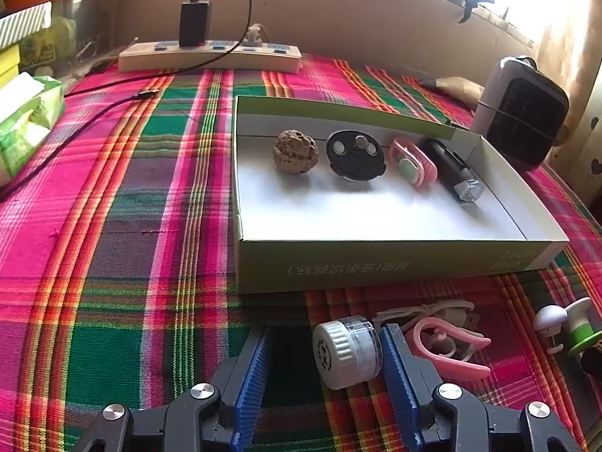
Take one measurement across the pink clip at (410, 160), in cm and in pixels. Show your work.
Actual size ≈ 4.5 cm
Endpoints: (393, 140), (430, 182)
Size in pixels = √((430 − 393)² + (182 − 140)²) = 56 px
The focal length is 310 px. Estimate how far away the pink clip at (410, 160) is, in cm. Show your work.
Depth = focal length × actual size ÷ size in pixels = 310 × 4.5 ÷ 56 = 24.9 cm
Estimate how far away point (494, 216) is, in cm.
24.1
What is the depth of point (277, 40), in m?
0.482
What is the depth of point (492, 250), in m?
0.159
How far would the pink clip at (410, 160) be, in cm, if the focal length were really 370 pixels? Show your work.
Depth = focal length × actual size ÷ size in pixels = 370 × 4.5 ÷ 56 = 29.7 cm
